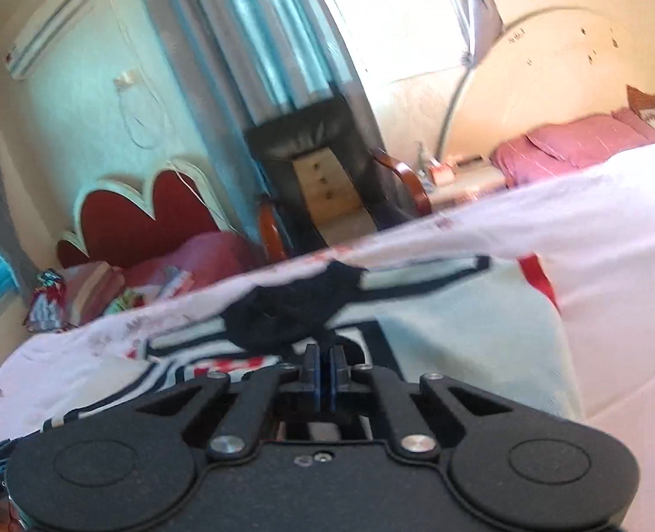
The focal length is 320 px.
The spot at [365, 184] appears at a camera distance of 4.3 ft.
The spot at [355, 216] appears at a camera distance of 4.2 ft.
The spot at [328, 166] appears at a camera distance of 4.2 ft.
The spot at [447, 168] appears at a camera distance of 4.4 ft.
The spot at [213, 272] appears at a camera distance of 4.5 ft.
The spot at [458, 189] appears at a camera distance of 4.2 ft.
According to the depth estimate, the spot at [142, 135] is 4.7 ft from the camera.
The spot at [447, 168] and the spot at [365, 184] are 1.3 ft apart.
